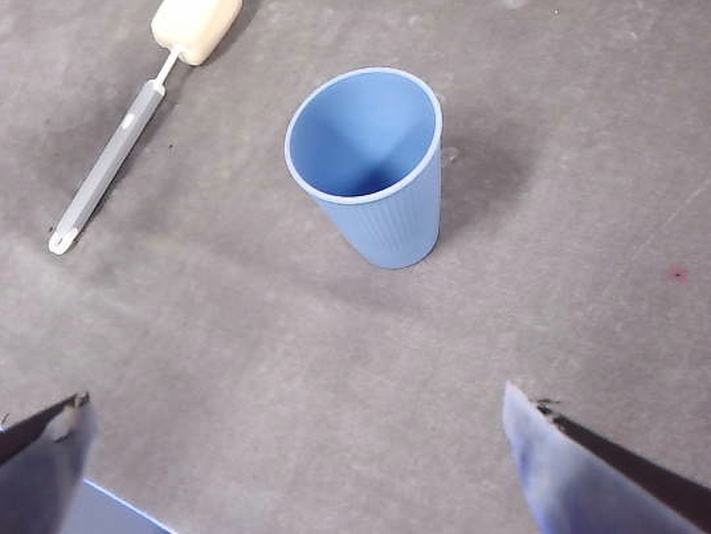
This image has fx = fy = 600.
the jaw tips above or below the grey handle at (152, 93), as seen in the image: below
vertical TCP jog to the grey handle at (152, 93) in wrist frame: 4.7 centimeters up
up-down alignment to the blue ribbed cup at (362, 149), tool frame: 2.4 centimeters up
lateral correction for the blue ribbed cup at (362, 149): 3.5 centimeters to the right
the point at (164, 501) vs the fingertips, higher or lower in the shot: lower
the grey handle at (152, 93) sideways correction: 12.7 centimeters to the left
